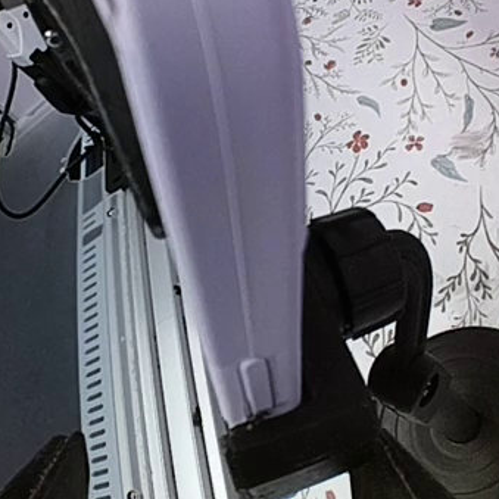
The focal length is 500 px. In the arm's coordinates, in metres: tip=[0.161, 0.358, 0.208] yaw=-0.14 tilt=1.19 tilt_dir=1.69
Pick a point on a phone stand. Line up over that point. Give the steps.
Phone stand: pixel (474, 417)
Where the gripper would land: (419, 489)
Offset right in the image ~ 0.038 m
Offset up in the image ~ 0.030 m
Image right, in the arm's axes = (cos(yaw), sin(yaw)) = (cos(-0.14), sin(-0.14)) = (0.990, -0.140)
Image up, in the arm's axes = (-sin(yaw), cos(yaw)) = (0.140, 0.990)
Move = offset right * image right + offset up * image up = 0.038 * (0.990, -0.140) + 0.030 * (0.140, 0.990) = (0.042, 0.024) m
Target = tip + move = (0.161, 0.358) + (0.042, 0.024) = (0.203, 0.382) m
Length of the move = sqrt(0.042**2 + 0.024**2) = 0.048 m
Lined up to begin with (within 0.02 m)? 0.048 >= 0.02, so no
